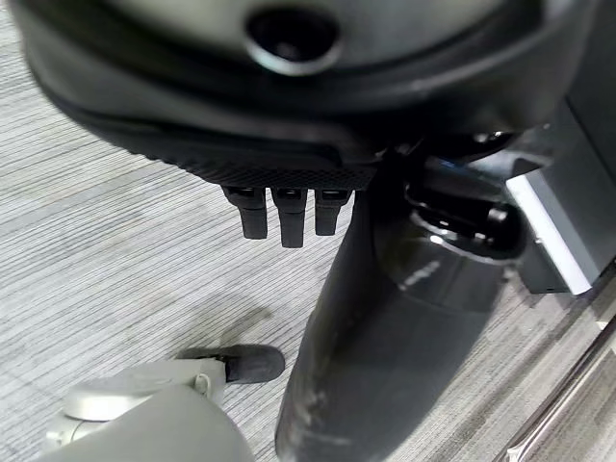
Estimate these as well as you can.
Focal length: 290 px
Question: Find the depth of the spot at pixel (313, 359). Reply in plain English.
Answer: 88 mm or so.

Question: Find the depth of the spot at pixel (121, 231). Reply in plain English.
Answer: 559 mm or so.

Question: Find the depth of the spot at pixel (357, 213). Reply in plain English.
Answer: 77 mm or so.

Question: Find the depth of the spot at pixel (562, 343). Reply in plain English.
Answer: 796 mm or so.

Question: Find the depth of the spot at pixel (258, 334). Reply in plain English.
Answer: 580 mm or so.

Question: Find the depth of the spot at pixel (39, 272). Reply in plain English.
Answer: 516 mm or so.

